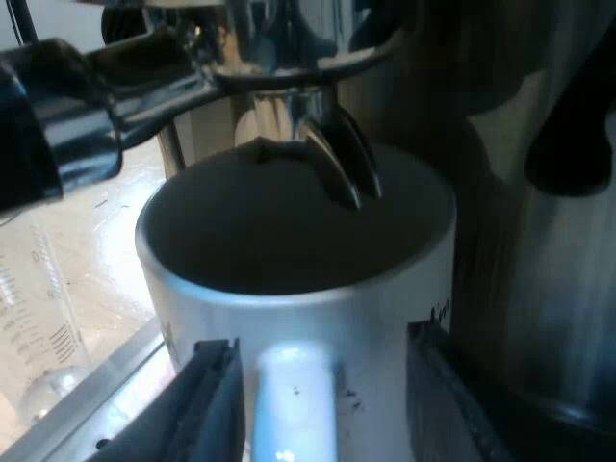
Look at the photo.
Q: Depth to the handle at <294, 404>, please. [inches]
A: 4 in.
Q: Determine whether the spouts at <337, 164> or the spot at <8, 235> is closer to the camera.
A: The spouts at <337, 164>.
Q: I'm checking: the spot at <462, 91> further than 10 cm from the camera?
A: Yes.
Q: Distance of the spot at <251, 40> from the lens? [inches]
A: 4 in.
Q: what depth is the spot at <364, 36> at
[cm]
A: 11 cm.
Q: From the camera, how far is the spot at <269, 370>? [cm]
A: 12 cm.
